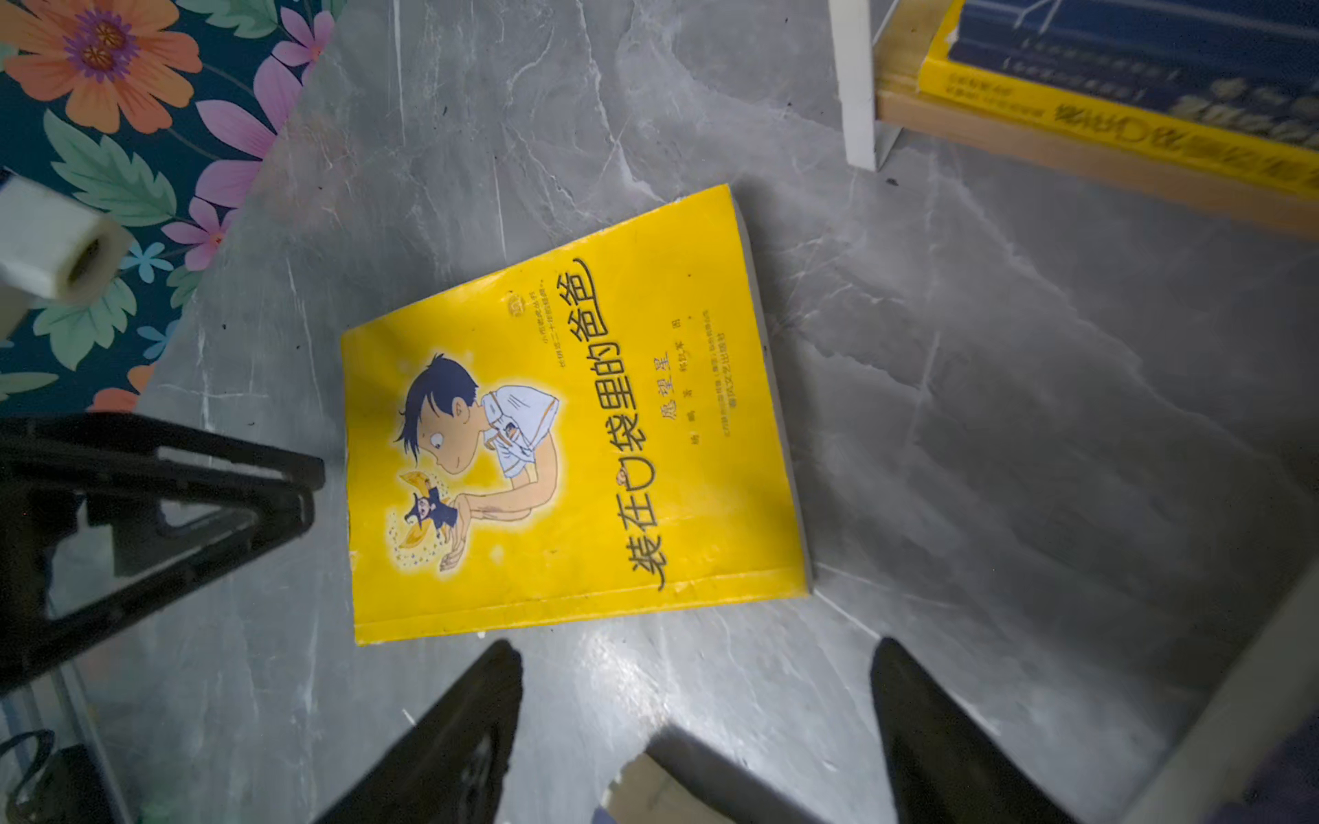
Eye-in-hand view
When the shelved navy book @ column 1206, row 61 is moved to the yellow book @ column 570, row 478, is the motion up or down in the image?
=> down
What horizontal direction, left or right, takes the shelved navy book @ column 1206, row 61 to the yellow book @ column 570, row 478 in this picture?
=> left
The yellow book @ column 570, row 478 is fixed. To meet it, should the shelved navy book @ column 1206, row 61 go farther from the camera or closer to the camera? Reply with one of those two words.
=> farther
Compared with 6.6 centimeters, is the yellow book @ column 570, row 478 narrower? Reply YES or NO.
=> NO
